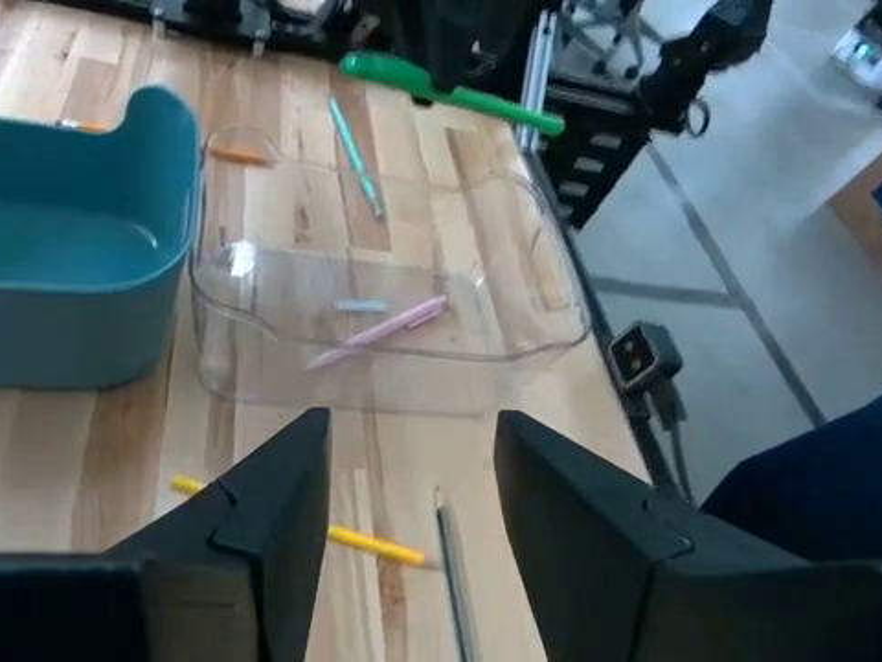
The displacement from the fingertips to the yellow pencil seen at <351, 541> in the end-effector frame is 22mm left, 188mm down and 204mm forward.
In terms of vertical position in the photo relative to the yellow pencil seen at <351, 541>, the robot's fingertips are further up.
